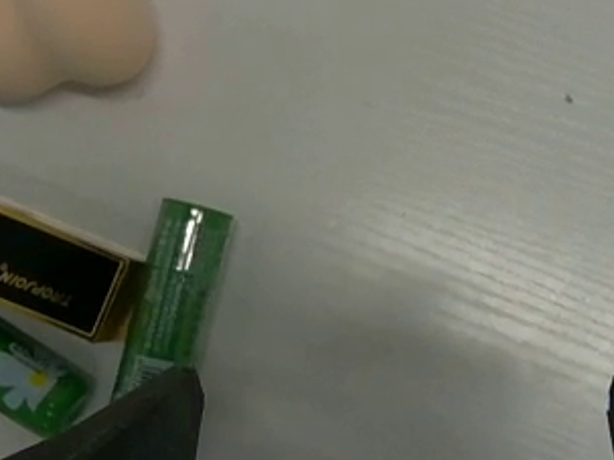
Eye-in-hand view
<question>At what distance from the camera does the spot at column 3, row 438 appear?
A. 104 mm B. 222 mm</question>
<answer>B.</answer>
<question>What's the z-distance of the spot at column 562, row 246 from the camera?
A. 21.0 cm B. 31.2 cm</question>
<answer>A.</answer>
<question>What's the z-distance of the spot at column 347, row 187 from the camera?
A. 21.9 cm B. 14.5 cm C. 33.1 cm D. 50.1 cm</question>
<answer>A.</answer>
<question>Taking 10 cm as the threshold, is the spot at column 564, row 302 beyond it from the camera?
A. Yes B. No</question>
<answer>A.</answer>
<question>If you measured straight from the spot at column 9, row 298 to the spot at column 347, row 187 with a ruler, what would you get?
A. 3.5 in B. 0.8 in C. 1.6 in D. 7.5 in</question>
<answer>A.</answer>
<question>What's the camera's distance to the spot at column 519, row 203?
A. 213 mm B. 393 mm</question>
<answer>A.</answer>
